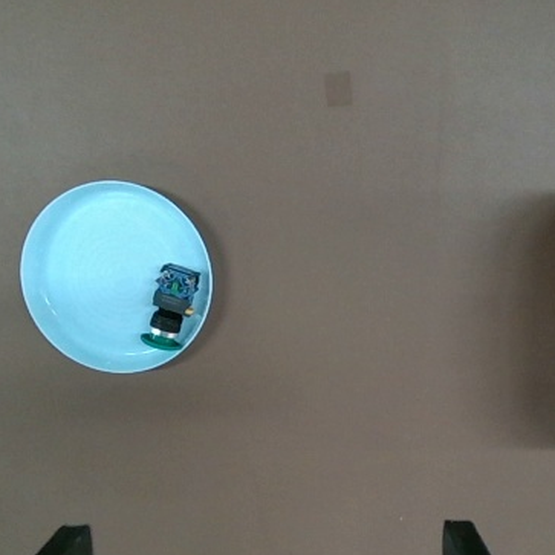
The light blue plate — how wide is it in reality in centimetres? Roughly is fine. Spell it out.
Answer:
Nineteen centimetres
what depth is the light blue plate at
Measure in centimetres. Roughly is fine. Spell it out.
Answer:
Fifty-seven centimetres
